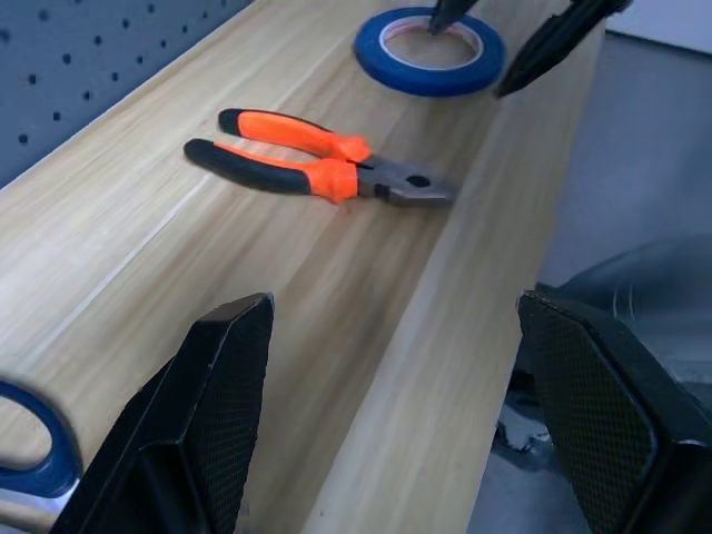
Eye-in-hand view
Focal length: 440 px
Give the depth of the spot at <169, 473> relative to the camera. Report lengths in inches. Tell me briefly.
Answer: The spot at <169, 473> is at a depth of 2.4 in.
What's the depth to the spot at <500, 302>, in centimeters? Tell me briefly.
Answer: The distance between the lens and the spot at <500, 302> is 21.1 cm.
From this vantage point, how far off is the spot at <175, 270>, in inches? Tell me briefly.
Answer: The camera sees the spot at <175, 270> at a depth of 8.6 in.
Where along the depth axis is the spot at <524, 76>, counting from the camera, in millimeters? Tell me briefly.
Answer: The depth of the spot at <524, 76> is 261 mm.
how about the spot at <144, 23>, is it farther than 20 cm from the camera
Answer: yes
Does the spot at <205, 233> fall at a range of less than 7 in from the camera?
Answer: no
